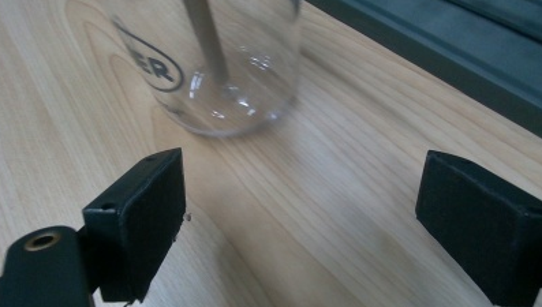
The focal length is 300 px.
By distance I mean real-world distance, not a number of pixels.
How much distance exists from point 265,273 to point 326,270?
2.3cm

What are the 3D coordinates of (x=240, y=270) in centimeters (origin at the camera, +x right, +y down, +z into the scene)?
(-1.1, 4.4, 11.2)

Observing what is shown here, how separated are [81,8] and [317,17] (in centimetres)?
17.7

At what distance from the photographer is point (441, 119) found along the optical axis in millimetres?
143

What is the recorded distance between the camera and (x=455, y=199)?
0.253 ft

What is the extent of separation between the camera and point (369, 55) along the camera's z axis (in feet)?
0.560

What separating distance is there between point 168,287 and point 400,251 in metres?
0.088

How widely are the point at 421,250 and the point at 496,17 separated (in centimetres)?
12.5

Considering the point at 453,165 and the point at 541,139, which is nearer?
the point at 453,165

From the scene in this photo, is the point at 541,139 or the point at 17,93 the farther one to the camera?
the point at 17,93

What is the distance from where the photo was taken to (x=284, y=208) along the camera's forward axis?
124 mm

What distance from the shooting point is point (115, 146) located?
0.485ft

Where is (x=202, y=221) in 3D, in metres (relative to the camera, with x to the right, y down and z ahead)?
(-0.028, 0.028, 0.123)

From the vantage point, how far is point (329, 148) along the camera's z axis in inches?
5.44

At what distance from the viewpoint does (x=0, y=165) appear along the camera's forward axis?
14.7cm

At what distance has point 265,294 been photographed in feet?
0.350

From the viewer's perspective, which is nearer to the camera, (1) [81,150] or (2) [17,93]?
(1) [81,150]

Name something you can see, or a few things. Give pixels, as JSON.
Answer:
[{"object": "clear glass jar", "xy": [215, 64]}]
